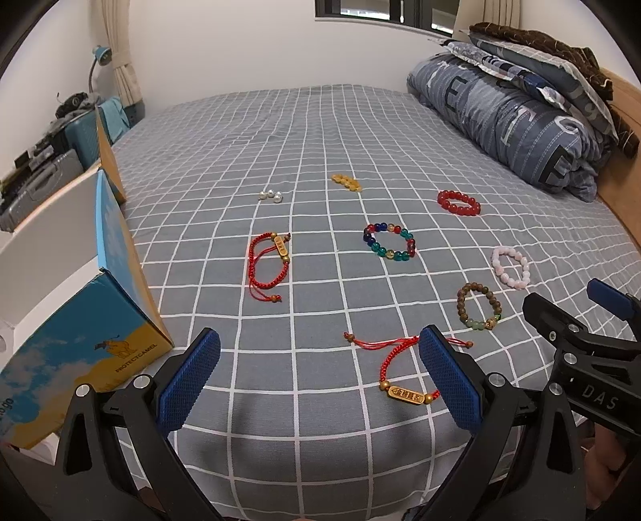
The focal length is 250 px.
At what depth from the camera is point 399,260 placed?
0.265 m

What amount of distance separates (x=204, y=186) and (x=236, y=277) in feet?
0.814

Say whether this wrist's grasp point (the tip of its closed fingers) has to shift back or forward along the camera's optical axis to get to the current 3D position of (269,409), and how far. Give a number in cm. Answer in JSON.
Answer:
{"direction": "forward", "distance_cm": 2.4}

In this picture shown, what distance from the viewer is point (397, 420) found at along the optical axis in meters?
0.146

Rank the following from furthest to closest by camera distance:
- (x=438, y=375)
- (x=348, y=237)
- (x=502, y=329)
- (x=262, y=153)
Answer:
(x=262, y=153) → (x=348, y=237) → (x=502, y=329) → (x=438, y=375)

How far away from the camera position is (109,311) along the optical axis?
0.124 meters

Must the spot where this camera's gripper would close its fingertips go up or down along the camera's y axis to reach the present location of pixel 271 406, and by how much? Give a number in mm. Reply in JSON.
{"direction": "down", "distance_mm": 70}

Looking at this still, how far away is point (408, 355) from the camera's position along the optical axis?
0.613ft

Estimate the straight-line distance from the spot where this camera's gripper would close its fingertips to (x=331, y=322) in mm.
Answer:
85

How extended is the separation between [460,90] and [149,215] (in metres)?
0.967

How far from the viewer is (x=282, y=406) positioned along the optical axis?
0.513ft

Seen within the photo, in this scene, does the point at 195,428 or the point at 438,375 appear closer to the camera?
the point at 438,375

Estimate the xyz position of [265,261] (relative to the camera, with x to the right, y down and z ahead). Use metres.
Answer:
(-0.058, -0.002, 0.263)

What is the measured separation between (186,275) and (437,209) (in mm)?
357

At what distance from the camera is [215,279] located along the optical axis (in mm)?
246

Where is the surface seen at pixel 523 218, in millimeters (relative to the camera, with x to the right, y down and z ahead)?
(368, -81, 325)

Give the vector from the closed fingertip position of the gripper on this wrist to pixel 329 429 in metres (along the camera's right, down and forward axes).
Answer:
(0.008, 0.081, 0.014)

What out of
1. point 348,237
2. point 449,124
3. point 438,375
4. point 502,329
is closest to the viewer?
point 438,375

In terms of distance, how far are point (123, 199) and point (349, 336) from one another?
20.07 inches

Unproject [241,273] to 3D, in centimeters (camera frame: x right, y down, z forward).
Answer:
(-8.2, 1.1, 25.2)

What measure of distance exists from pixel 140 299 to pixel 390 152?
55.8 centimetres

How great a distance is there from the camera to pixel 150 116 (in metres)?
0.871

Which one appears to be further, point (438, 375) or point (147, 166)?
point (147, 166)

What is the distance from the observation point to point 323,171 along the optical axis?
42.7cm

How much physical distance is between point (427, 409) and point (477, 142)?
2.754ft

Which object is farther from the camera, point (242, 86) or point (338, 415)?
point (242, 86)

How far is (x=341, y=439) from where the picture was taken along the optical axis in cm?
13.9
